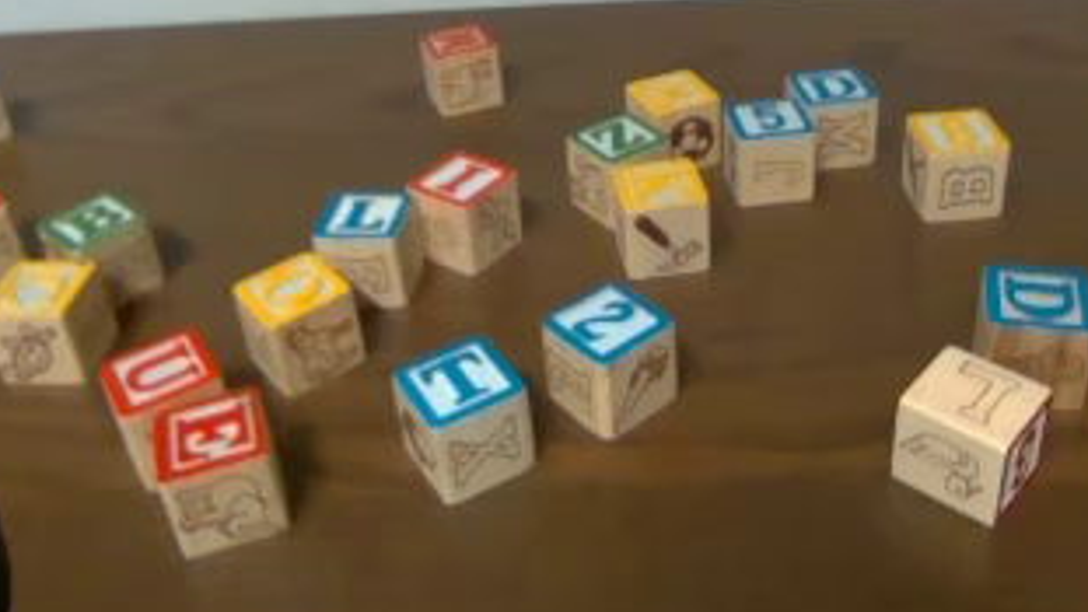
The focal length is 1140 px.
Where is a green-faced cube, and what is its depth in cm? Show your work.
Pixel: (620, 145)
Endpoints: (574, 204), (637, 120)
Size in pixels = sqrt((637 - 574)^2 + (204 - 120)^2) = 105 px
Real size: about 4.0 cm
Distance from the camera = focal length * real size / size in pixels = 1140 * 4.0 / 105 = 43.4 cm
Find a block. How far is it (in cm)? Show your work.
Pixel: (970, 410)
Endpoints: (901, 399), (1036, 466)
Size in pixels = sqrt((1036 - 901)^2 + (466 - 399)^2) = 151 px
Real size: about 3.9 cm
Distance from the camera = focal length * real size / size in pixels = 1140 * 3.9 / 151 = 29.4 cm
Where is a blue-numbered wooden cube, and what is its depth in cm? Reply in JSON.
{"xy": [1040, 302], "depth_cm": 33.3}
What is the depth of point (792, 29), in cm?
57.9
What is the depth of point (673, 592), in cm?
29.2
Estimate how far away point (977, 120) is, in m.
0.425
